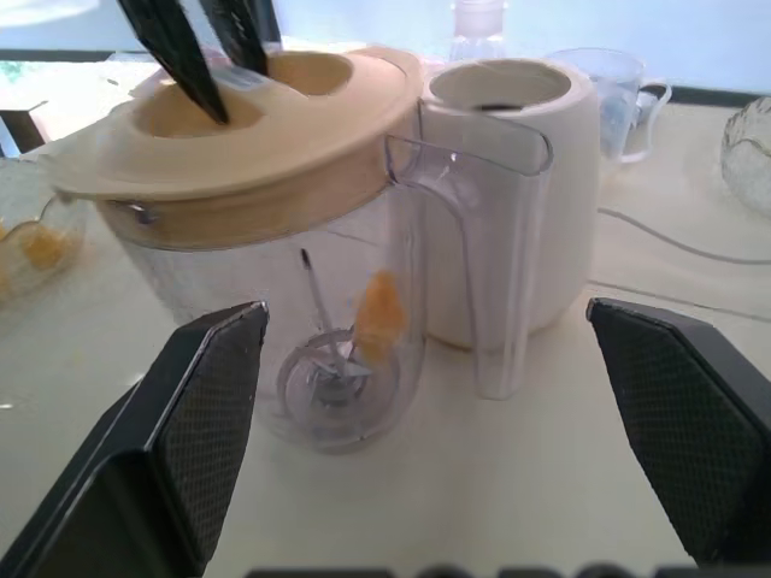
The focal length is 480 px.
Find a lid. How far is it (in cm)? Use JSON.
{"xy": [330, 99], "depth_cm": 15.5}
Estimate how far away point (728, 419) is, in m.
0.06
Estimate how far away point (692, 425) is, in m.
0.07
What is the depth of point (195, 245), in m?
0.14
